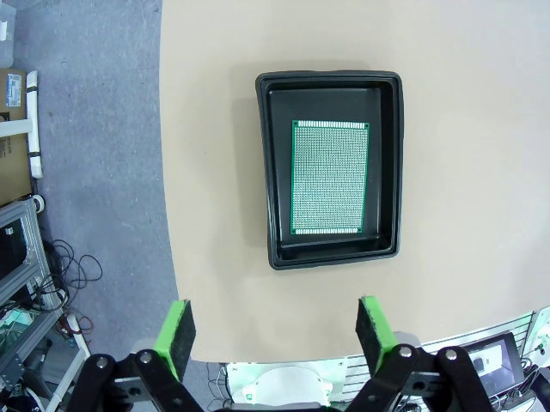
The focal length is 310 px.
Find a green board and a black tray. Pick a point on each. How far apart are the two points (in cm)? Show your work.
Green board: at (329, 149), depth ≈ 30.6 cm
Black tray: at (339, 96), depth ≈ 29.0 cm
Difference in the image plane ≈ 5.3 cm
Depth difference = 30.6 - 29.0 = 1.6 cm
Total distance = √(difference in the image plane² + depth difference²) = √(5.3² + 1.6²) = 5.5 cm
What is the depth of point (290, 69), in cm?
28.2
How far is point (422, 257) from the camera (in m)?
0.35
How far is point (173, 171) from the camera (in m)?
0.30
